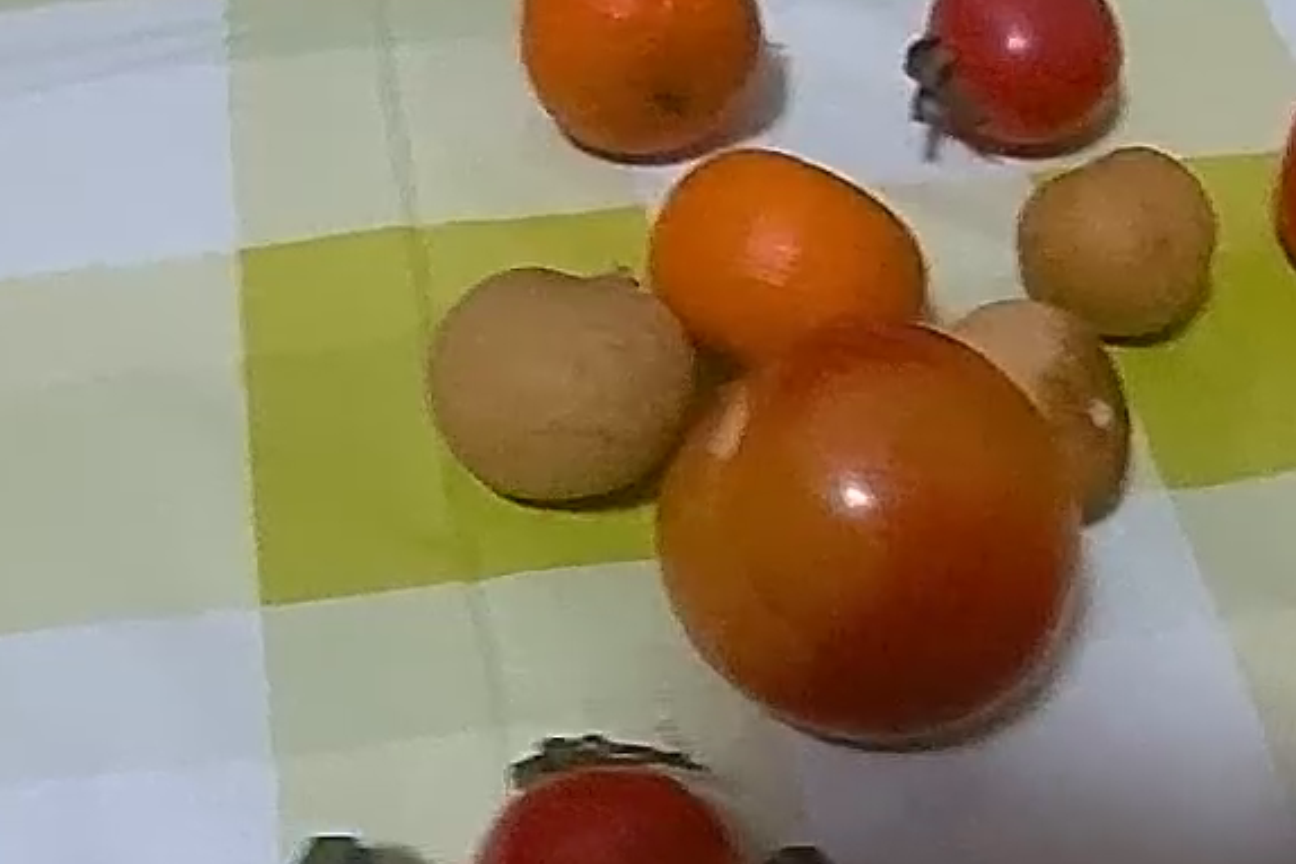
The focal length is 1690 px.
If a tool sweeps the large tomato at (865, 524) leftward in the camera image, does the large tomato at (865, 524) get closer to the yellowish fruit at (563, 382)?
Yes.

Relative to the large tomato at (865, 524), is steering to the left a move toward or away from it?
Away from.

